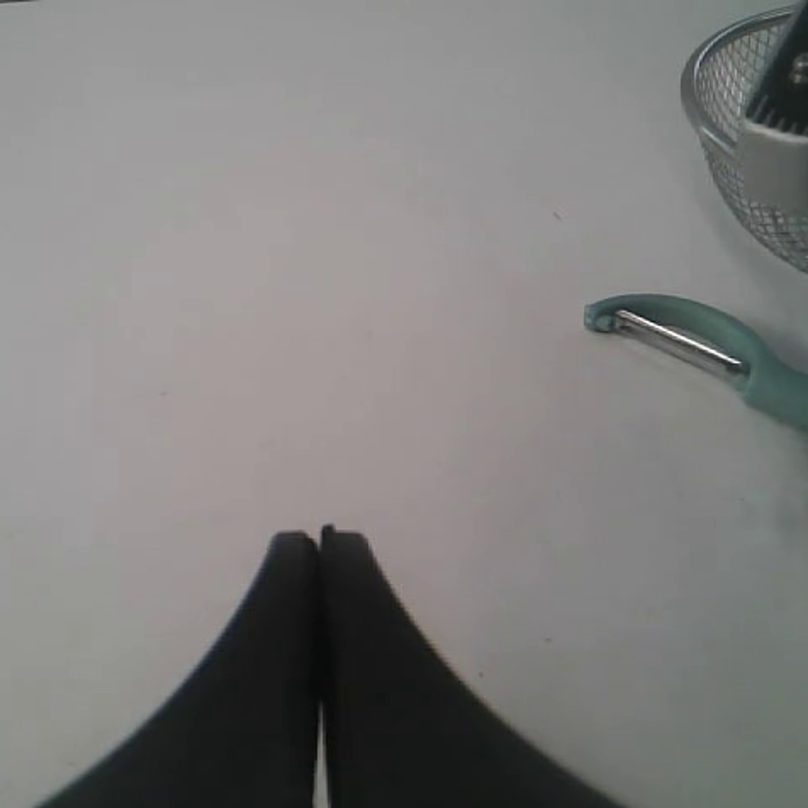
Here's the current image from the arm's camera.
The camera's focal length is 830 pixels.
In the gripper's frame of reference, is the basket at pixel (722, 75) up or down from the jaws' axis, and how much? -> 6 centimetres up.
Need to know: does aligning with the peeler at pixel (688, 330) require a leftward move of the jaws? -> No.
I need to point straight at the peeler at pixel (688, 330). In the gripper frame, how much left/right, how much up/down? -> 15 centimetres to the right and 3 centimetres down.
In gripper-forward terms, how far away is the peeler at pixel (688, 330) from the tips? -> About 22 centimetres.
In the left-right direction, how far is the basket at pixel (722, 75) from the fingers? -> 20 centimetres to the right.
